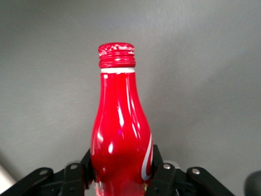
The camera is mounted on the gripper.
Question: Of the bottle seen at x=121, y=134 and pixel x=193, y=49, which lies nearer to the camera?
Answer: The bottle seen at x=121, y=134.

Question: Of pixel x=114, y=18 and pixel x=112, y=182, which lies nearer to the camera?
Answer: Pixel x=112, y=182.

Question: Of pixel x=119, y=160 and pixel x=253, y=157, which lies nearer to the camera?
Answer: Pixel x=119, y=160.

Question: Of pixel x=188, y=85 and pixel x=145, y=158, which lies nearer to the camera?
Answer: Pixel x=145, y=158.

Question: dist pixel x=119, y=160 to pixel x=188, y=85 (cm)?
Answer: It comes to 15.0 centimetres.

